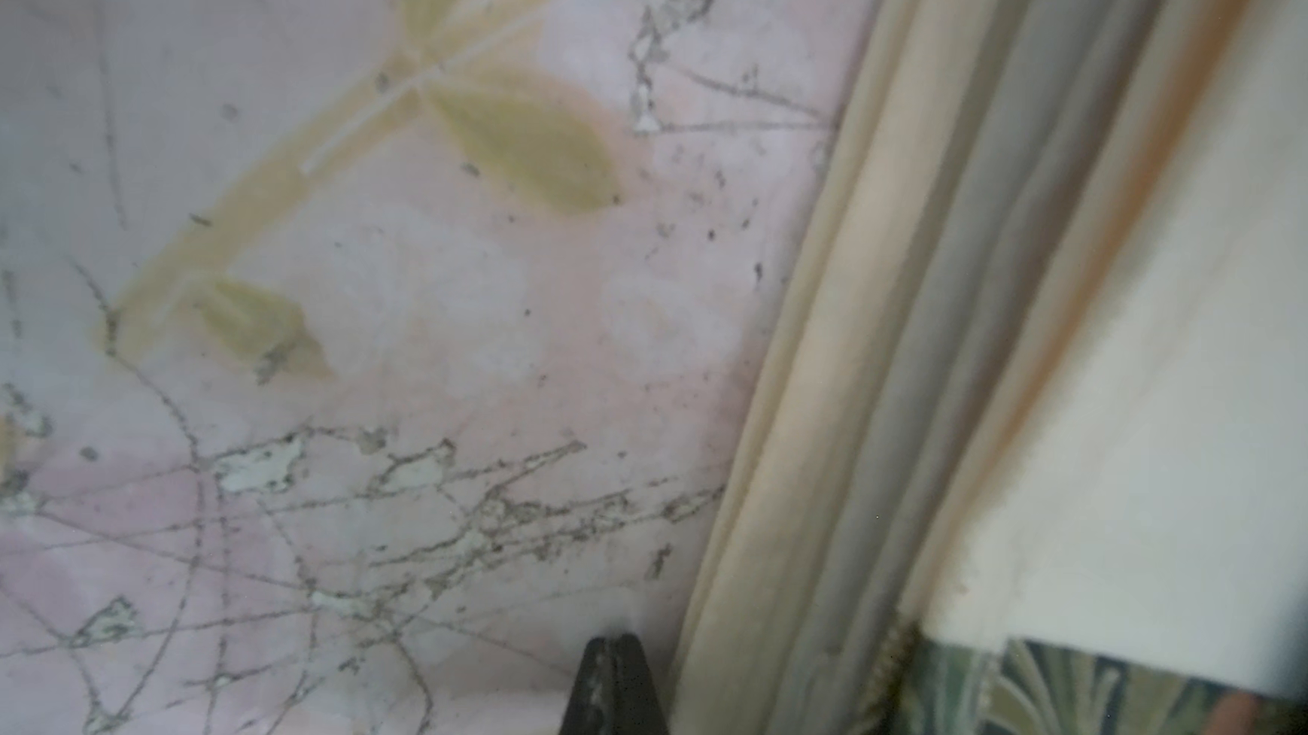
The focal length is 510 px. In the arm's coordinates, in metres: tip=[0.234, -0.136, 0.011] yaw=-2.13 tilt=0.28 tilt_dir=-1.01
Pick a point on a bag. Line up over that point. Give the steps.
Bag: at (1152, 412)
Where the gripper would land: (612, 659)
Gap right in the image ≈ 0.071 m
Gap up in the image ≈ 0.050 m
Image right, in the arm's axes = (cos(yaw), sin(yaw)) = (cos(-2.13), sin(-2.13)) = (-0.531, -0.848)
Image up, in the arm's axes = (-sin(yaw), cos(yaw)) = (0.848, -0.531)
Move = gap right · image right + gap up · image up = 0.071 · (-0.531, -0.848) + 0.050 · (0.848, -0.531) = (0.005, -0.087) m
Goal = tip + move = (0.234, -0.136) + (0.005, -0.087) = (0.239, -0.223) m
Length of the move = √(0.005² + (-0.087)²) = 0.087 m
Lined up before the move (within 0.02 m)? 0.087 ≥ 0.02, so no
